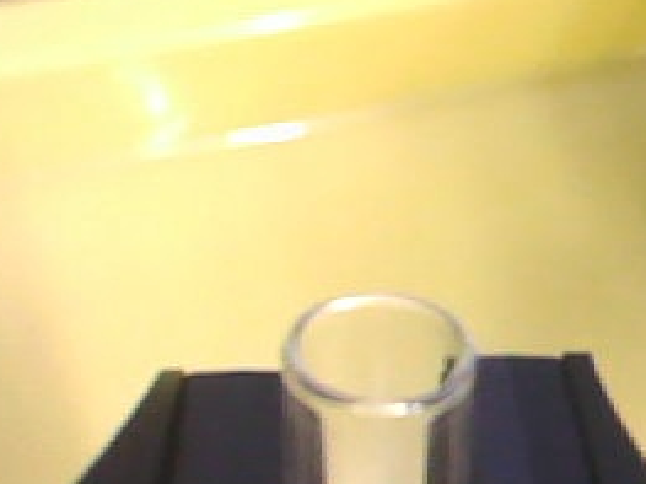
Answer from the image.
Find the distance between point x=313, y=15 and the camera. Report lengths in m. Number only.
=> 0.233
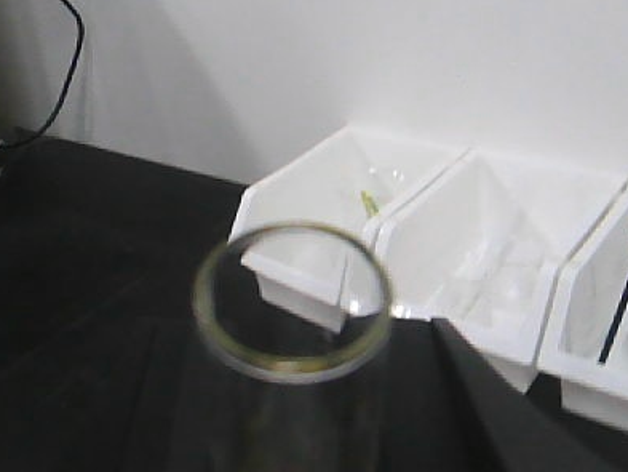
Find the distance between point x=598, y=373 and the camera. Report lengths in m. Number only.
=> 0.595
